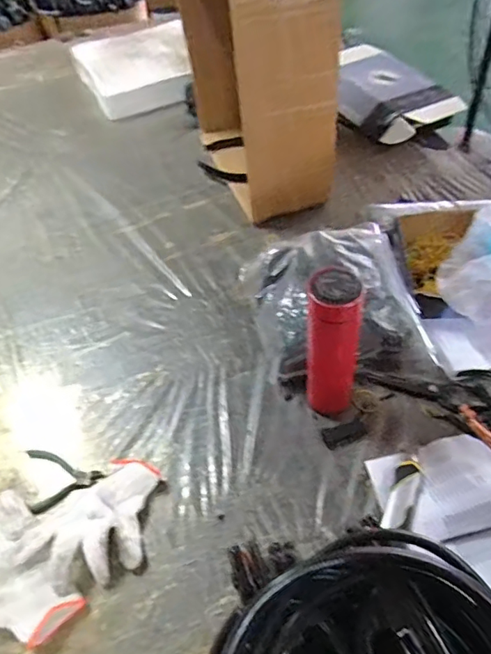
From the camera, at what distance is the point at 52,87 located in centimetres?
141.5

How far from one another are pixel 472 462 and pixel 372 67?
3.109 ft

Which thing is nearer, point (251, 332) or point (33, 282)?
point (251, 332)

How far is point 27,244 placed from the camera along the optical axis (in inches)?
42.05

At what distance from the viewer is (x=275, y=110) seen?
883 mm

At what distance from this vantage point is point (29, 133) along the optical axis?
1297 millimetres

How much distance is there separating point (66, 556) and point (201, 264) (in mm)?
551

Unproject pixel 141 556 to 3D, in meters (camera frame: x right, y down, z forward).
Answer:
(-0.128, 0.285, 0.629)

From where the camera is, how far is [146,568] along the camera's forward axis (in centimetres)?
63.1

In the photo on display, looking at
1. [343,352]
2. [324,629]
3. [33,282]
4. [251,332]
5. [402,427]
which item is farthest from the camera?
[33,282]

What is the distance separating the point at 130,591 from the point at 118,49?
1284mm

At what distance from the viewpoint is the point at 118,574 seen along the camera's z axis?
629 millimetres

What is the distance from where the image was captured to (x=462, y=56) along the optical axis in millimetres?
2204

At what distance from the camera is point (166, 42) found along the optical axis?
1370 mm

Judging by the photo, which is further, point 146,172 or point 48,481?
point 146,172

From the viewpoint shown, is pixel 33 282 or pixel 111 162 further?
pixel 111 162

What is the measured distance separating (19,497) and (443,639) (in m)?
0.559

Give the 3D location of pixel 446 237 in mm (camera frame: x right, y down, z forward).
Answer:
(362, -156, 935)

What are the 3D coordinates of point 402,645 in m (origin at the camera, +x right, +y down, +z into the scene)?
(0.108, 0.219, 0.329)

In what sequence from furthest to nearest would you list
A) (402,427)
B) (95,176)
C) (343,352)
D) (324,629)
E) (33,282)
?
1. (95,176)
2. (33,282)
3. (402,427)
4. (343,352)
5. (324,629)

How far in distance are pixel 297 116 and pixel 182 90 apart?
1.654ft

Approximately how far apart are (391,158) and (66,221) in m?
0.684

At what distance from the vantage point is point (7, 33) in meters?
2.075
